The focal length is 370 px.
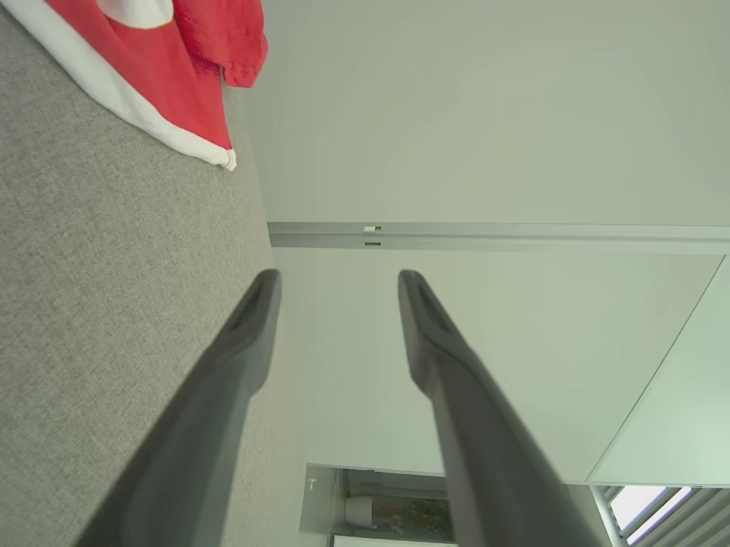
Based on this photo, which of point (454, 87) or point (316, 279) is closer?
point (454, 87)

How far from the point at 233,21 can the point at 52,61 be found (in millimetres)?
161

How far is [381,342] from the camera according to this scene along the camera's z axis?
0.994 m

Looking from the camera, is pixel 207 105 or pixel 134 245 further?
pixel 207 105

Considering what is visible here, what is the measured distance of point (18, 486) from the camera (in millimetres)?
126

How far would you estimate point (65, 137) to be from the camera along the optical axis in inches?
5.38

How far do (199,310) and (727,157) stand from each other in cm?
88.2

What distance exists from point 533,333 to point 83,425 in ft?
3.138

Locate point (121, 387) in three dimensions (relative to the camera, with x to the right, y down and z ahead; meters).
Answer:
(-0.124, 0.059, 0.178)

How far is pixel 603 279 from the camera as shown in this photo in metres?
0.838

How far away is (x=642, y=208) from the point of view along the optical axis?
0.741 metres

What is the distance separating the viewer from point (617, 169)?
0.699 metres

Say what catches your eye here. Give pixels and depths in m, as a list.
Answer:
- garment (168, 68): 0.183 m

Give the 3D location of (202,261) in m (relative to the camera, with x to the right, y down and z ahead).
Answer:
(-0.116, -0.009, 0.255)

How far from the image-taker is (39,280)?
0.130 m

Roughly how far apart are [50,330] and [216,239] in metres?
0.150

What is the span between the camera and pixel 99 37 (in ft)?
0.435

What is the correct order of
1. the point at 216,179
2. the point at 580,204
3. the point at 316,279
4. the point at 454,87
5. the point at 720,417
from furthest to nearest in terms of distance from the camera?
the point at 720,417 → the point at 316,279 → the point at 580,204 → the point at 454,87 → the point at 216,179
